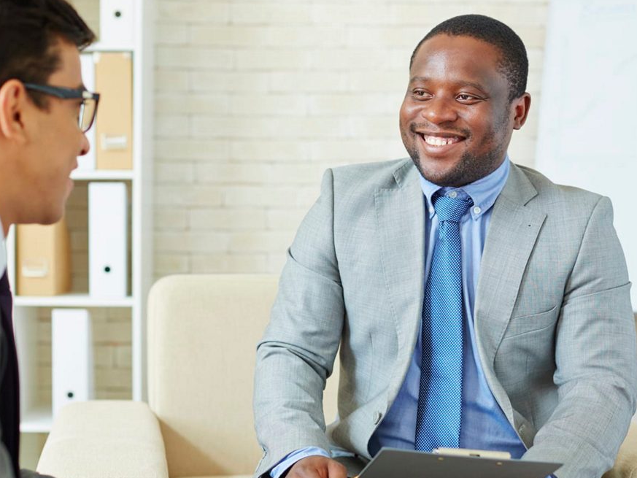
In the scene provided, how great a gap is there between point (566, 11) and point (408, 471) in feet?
7.25

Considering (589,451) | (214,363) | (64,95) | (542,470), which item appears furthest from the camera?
(214,363)

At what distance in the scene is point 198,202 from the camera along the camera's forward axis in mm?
3250

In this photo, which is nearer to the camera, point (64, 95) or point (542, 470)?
point (64, 95)

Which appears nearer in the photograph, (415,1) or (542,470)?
(542,470)

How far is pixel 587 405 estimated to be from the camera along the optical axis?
157 cm

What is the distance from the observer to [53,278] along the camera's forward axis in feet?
9.54

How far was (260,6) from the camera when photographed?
127 inches

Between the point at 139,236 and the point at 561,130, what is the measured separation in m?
1.43

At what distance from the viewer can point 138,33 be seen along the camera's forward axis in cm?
288

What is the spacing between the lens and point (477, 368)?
167cm

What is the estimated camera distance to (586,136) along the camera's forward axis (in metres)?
3.01

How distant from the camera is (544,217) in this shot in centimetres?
170

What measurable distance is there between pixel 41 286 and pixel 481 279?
171 cm

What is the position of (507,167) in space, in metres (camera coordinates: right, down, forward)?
(0.37, -0.14, 1.79)

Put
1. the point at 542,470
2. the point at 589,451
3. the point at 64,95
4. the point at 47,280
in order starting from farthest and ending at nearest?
1. the point at 47,280
2. the point at 589,451
3. the point at 542,470
4. the point at 64,95

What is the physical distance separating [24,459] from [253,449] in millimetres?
1424

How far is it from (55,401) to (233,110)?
45.1 inches

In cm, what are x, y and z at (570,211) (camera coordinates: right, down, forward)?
(47, -5, 171)

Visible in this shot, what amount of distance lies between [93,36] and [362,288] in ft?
2.49

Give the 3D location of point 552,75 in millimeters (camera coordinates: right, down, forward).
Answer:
(789, -550, 3082)

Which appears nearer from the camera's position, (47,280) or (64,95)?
(64,95)

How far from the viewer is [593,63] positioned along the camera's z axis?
3014mm
